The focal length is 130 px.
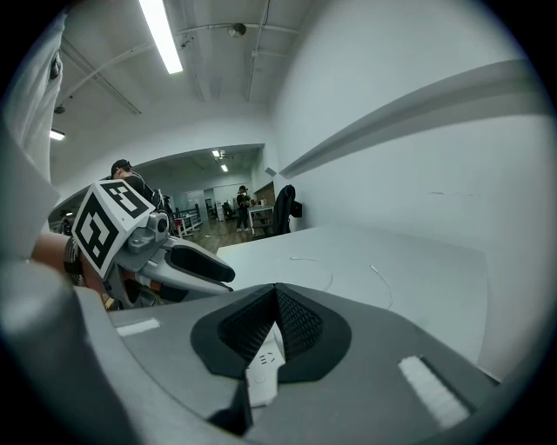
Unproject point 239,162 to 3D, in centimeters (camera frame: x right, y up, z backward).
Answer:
(-170.1, 246.4, -518.3)

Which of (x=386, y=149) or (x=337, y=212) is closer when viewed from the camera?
(x=386, y=149)

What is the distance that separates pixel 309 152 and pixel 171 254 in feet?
5.374

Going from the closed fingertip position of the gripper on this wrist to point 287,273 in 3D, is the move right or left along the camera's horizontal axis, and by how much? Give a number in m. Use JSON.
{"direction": "right", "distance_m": 0.037}

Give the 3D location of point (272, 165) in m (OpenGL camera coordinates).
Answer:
(-0.144, 1.153, -2.653)

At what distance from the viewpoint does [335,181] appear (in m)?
1.304

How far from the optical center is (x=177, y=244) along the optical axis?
15.6 centimetres

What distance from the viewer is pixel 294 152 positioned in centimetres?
176.7

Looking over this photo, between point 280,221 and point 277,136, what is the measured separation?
5.775 feet

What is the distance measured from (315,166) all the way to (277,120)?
1.433 m

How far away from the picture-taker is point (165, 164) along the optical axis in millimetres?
4165

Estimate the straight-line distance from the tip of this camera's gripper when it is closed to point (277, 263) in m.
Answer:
0.463

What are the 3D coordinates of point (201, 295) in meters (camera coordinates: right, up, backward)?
(-0.081, -0.078, -0.113)

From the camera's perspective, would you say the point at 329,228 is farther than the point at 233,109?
No

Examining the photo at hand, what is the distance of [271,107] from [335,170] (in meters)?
2.245

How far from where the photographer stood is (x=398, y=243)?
0.515 metres

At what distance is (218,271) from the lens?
0.586 ft

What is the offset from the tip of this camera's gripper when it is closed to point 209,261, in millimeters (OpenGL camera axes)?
(-97, -8, -68)

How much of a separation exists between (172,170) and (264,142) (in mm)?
4515

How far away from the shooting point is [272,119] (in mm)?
2393

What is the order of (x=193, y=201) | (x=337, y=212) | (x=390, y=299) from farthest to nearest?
(x=193, y=201) → (x=337, y=212) → (x=390, y=299)

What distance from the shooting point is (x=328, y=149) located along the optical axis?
1.282 m

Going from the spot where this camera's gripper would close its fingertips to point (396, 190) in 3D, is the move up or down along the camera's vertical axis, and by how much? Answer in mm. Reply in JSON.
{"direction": "up", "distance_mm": 246}

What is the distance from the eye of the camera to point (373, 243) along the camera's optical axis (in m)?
0.579

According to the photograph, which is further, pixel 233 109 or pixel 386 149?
pixel 233 109

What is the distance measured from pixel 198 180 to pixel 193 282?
598.6 centimetres

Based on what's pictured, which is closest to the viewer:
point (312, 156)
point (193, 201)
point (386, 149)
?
point (386, 149)
